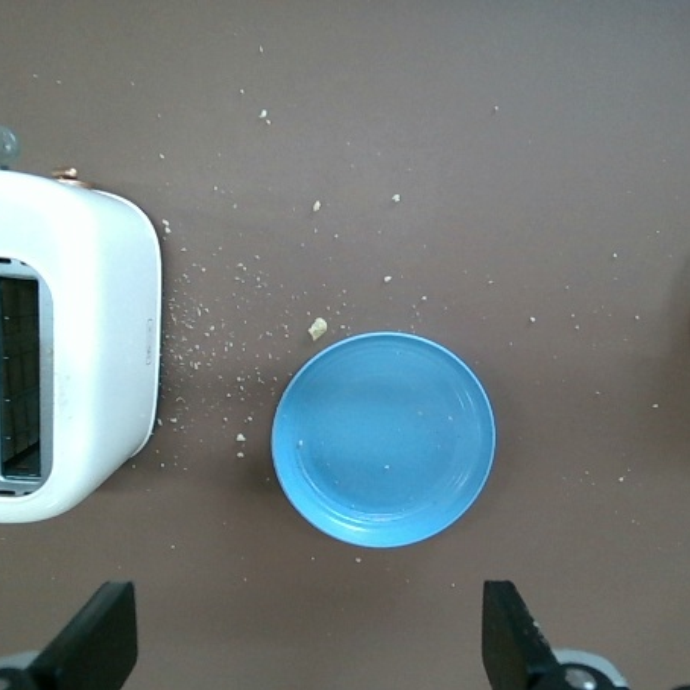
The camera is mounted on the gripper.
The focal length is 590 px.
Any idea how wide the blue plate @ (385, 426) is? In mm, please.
198 mm
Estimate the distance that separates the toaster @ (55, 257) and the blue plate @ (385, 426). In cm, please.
30.4 cm
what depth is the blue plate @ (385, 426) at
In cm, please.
53.7 cm
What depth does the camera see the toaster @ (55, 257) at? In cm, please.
34.7 cm
